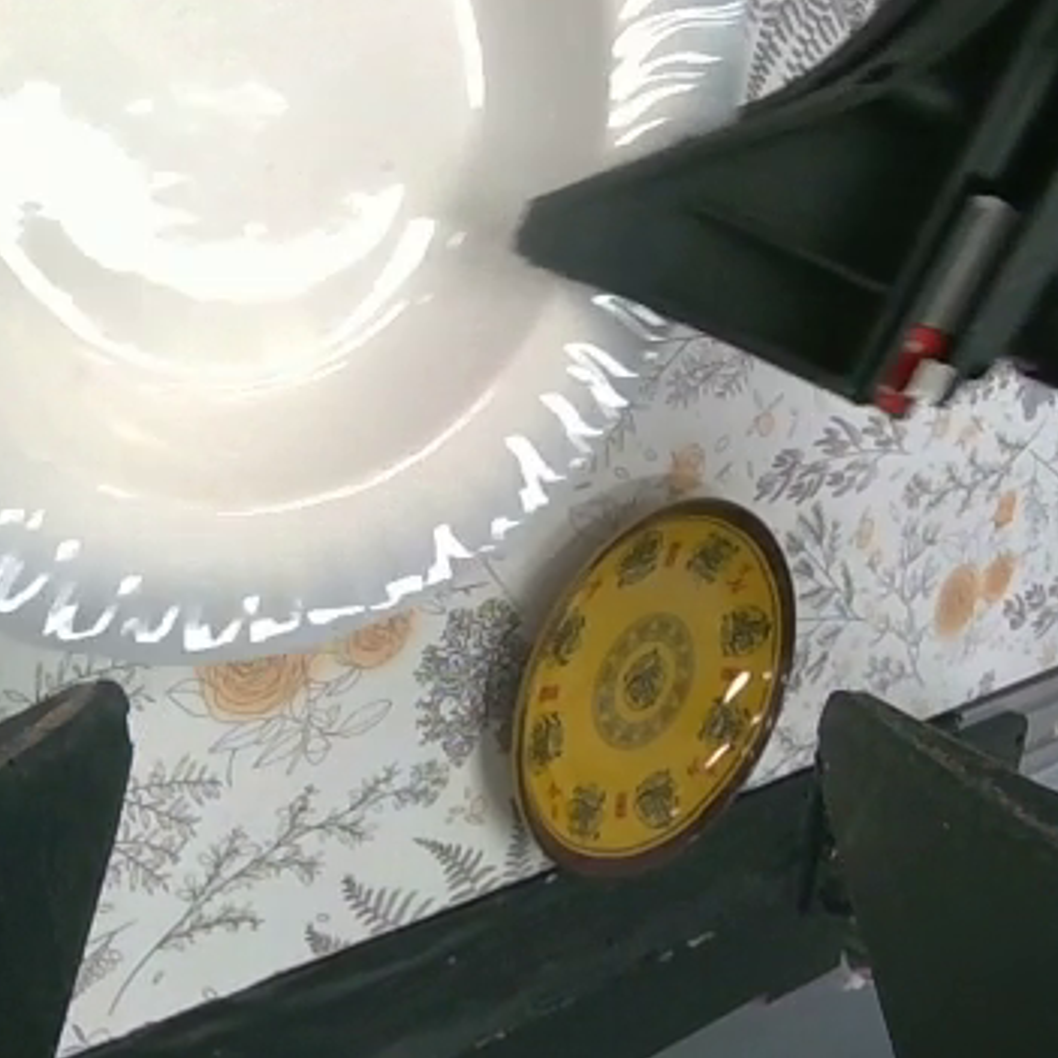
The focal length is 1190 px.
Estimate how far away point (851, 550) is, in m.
0.534
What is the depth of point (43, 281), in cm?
23.2
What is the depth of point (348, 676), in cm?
37.1
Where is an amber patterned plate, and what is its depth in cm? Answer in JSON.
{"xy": [658, 676], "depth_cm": 46.3}
